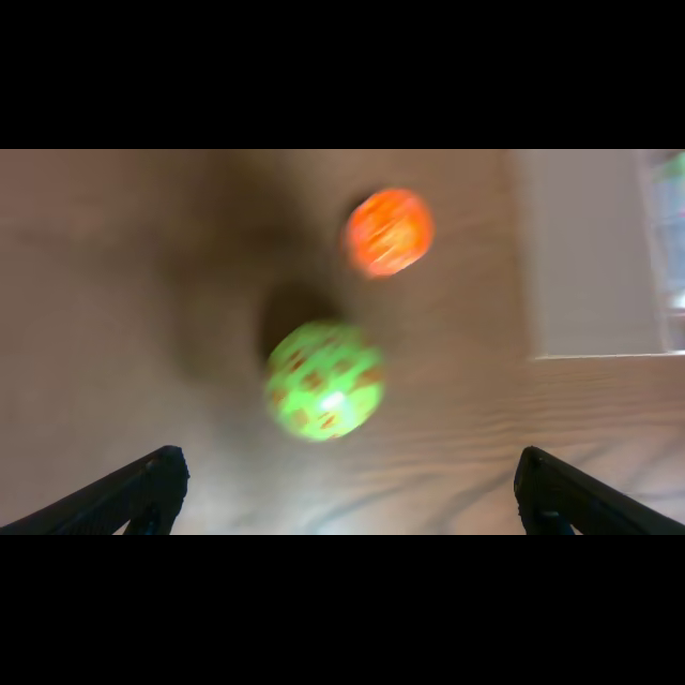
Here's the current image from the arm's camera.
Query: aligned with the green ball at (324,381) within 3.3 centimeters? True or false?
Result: True.
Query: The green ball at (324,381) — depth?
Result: Roughly 16.8 centimeters.
